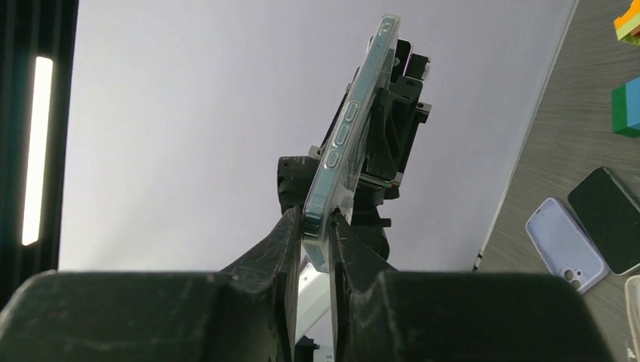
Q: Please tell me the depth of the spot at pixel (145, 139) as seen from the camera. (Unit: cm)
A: ~70.8 centimetres
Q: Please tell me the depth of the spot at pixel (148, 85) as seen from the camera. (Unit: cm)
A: ~68.4 centimetres
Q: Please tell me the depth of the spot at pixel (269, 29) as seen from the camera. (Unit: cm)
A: ~66.4 centimetres
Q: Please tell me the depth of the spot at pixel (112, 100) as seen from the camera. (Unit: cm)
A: ~69.0 centimetres
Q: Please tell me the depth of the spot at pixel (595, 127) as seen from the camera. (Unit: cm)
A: ~49.4 centimetres
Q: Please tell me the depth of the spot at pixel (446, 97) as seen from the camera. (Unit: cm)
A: ~70.0 centimetres
